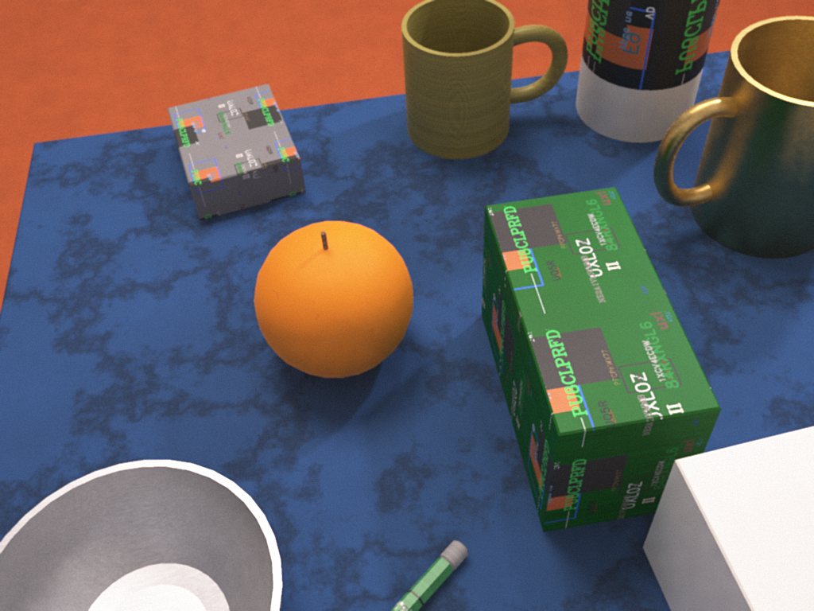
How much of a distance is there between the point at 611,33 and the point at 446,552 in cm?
31.7

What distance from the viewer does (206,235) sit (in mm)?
520

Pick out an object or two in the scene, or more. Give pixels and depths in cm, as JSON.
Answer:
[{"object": "box", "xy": [236, 151], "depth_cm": 52.6}]

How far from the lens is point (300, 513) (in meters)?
0.40

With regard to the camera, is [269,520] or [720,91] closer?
[269,520]

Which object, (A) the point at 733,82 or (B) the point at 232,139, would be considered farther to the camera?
(B) the point at 232,139

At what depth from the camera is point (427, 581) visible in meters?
0.37

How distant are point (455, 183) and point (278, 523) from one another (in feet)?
0.80

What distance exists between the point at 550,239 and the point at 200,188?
225 millimetres

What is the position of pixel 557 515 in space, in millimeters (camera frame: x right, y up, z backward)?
(65, -91, -376)

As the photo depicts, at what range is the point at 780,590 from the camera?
288 millimetres

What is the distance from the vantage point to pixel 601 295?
0.37 meters

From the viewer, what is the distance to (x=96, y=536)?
14.72 inches

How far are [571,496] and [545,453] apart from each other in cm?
2.6

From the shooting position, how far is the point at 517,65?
70.81 inches

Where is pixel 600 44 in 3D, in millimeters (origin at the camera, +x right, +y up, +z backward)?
(117, 157, -522)

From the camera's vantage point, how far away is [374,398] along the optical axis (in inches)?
17.23

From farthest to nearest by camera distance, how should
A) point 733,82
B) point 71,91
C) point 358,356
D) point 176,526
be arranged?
point 71,91
point 733,82
point 358,356
point 176,526
